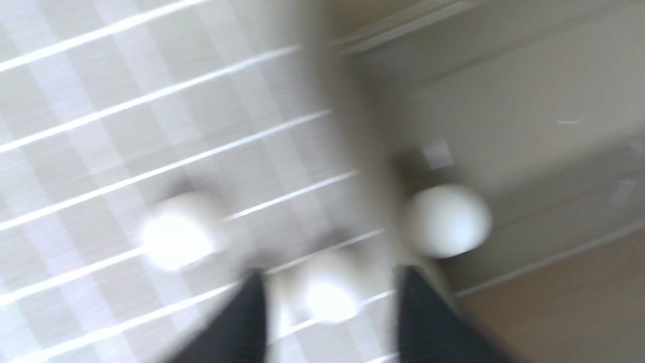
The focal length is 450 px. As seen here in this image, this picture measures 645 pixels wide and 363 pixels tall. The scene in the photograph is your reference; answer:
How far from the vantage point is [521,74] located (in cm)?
25.9

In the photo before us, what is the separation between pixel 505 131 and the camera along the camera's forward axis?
0.861 feet

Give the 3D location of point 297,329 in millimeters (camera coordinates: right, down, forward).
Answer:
(-17, 86, 274)

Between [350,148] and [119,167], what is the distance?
12.8 cm

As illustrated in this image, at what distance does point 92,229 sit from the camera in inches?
9.95

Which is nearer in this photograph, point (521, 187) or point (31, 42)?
point (31, 42)

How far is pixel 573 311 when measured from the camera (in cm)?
24.9

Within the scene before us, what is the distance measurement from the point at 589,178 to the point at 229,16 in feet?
0.746

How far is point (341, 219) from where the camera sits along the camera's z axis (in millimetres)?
267

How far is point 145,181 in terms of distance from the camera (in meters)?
0.252

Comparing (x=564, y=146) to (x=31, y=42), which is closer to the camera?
(x=31, y=42)

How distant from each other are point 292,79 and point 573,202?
18.1 cm

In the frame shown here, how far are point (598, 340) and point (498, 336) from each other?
4.8 centimetres

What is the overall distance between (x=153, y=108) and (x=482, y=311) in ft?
0.715

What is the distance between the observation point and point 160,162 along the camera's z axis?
0.251 m

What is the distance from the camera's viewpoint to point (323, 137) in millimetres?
259

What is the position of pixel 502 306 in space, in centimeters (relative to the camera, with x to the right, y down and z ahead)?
(10.3, 7.0, 26.6)

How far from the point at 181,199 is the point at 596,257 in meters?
0.247

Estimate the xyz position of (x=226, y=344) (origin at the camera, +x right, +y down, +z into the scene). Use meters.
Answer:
(-0.017, 0.027, 0.080)

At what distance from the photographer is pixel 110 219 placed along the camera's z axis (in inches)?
9.96
